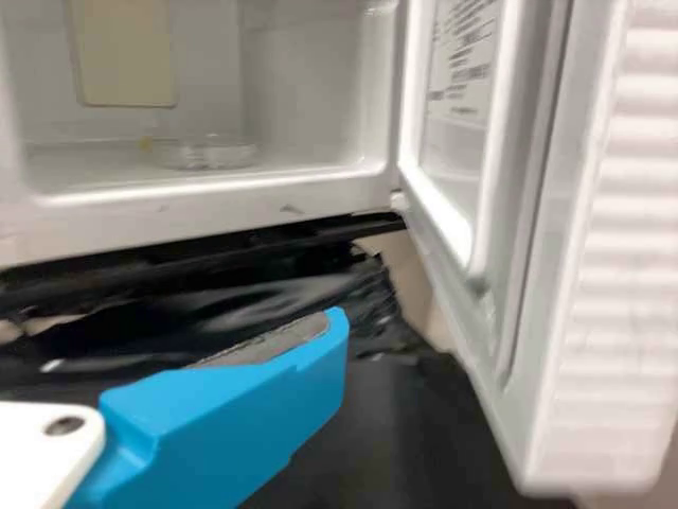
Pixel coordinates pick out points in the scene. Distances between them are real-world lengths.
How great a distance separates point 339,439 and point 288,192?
0.183m

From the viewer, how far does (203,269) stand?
33.5 centimetres

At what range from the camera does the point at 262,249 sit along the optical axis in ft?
1.155

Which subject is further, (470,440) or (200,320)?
(200,320)

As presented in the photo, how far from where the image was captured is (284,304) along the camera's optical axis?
353 millimetres

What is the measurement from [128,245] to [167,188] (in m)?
0.042

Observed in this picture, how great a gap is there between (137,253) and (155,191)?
4.9 centimetres

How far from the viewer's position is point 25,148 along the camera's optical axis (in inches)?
9.88

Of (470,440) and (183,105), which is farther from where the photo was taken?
(183,105)

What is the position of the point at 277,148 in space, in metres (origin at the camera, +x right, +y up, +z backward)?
(-0.062, 0.105, -0.482)

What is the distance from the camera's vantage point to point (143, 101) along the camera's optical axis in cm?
52.4

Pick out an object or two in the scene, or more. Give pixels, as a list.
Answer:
- cabinet door (625, 265)

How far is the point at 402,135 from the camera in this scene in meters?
0.388

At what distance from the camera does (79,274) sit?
11.40 inches

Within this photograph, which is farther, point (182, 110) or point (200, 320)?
point (182, 110)

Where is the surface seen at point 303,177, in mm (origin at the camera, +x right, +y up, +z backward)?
(-26, 55, -349)

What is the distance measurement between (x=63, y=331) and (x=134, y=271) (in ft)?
0.185

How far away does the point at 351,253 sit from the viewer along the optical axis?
422mm
